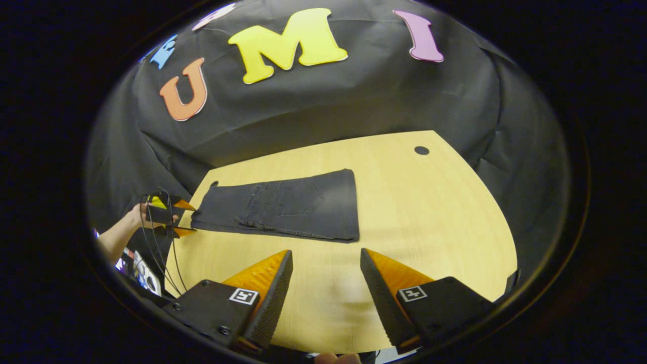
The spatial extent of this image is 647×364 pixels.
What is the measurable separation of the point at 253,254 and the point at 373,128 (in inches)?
24.55

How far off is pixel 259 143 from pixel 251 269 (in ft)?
2.046

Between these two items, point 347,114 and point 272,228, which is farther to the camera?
point 347,114

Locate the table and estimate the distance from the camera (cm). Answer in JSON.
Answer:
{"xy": [429, 218], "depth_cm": 30.8}

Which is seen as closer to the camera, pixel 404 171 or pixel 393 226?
pixel 393 226

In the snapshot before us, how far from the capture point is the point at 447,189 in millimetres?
344

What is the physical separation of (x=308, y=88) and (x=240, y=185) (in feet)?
1.523

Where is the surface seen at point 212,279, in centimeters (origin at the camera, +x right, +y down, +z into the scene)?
(-31.7, 30.1, 30.2)

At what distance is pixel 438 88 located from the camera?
1.288 ft

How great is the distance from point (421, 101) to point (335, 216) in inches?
22.39

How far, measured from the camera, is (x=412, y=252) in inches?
10.51

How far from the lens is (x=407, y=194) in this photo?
1.229 ft

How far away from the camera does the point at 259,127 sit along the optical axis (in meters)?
0.551

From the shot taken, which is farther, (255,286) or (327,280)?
(327,280)

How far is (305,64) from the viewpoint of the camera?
36.9 cm

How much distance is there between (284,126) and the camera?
55.6 centimetres

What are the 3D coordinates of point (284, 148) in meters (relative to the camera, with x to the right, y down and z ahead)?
(-0.167, -0.180, 0.648)

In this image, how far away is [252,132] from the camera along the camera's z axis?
570 mm
